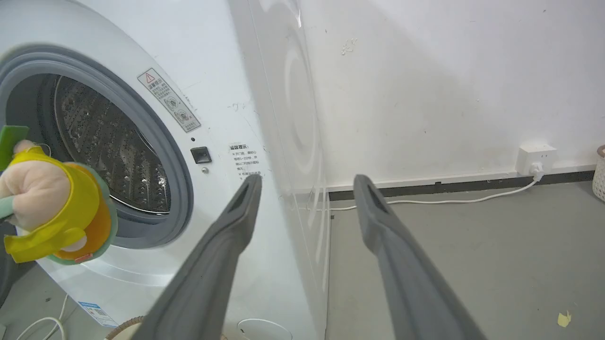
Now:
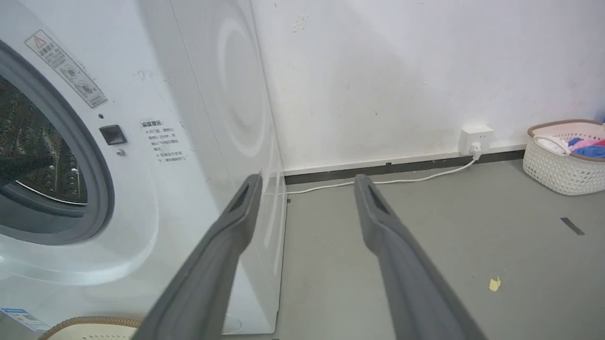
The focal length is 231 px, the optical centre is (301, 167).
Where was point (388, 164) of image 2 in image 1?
[438, 183]
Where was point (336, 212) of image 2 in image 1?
hidden
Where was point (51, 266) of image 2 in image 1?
[127, 267]
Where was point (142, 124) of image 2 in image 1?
[231, 147]
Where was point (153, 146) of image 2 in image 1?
[237, 166]
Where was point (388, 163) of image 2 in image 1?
[438, 182]
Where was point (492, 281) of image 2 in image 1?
[561, 316]
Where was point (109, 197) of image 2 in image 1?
[189, 207]
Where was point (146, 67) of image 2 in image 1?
[240, 100]
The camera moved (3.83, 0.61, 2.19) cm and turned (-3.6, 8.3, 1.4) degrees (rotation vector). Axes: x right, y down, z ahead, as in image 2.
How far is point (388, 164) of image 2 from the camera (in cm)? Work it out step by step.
Match in image 1: (438, 183)
Lens distortion: small
Without the rotation = (438, 183) rotated by (3.6, -8.3, -1.4) degrees = (396, 165)
Parallax in x = 396 − 388 = 8 px, too small to triangulate
Depth ≈ 85.6 cm
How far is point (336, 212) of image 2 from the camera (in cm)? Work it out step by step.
Match in image 1: hidden, so can't triangulate
Depth ≈ 77.1 cm
